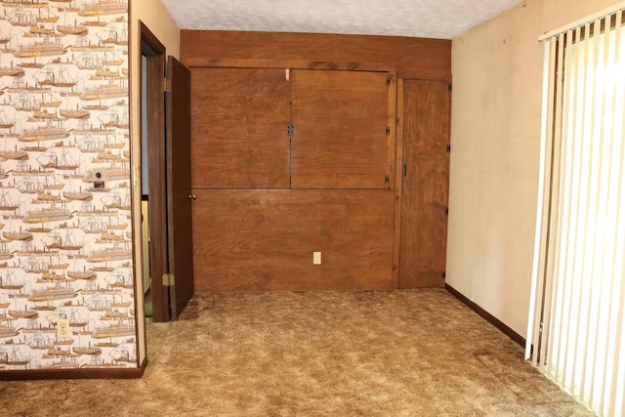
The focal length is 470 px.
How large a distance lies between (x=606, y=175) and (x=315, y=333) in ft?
7.13

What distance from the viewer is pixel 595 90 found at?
8.19ft

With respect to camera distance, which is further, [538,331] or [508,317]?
[508,317]

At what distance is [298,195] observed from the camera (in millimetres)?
4547

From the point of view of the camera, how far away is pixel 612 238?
2365 millimetres

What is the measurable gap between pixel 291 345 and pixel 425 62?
2.97m

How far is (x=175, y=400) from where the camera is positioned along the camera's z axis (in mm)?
2562

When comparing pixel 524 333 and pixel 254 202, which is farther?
pixel 254 202

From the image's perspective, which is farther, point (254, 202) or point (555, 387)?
point (254, 202)

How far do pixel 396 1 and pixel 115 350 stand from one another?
3027 millimetres

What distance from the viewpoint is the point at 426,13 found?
376 centimetres

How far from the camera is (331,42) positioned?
446cm

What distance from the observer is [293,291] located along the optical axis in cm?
462

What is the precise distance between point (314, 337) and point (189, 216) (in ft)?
5.48

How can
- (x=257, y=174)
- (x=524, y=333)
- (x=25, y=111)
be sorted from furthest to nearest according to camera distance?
(x=257, y=174) > (x=524, y=333) > (x=25, y=111)

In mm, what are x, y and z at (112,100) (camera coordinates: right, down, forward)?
(-1146, -622, 2719)

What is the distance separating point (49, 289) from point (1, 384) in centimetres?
61

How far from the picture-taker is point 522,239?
11.0 ft

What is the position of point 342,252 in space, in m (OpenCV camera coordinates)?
(0.29, 0.43, 4.64)

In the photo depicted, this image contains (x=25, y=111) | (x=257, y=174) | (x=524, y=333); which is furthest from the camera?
(x=257, y=174)

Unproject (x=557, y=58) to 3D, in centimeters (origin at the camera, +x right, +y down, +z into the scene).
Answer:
(151, -93, 292)

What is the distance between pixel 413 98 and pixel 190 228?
8.06 feet

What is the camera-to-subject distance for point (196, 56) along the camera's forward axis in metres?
4.37
